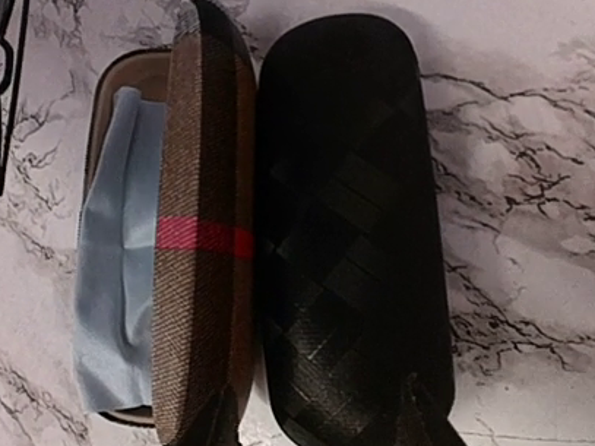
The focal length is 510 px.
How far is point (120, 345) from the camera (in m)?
0.174
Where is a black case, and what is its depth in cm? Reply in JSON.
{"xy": [350, 285], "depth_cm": 14.8}
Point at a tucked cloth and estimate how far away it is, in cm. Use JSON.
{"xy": [120, 211], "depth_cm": 19.6}
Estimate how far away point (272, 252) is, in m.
0.161
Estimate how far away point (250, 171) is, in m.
0.169
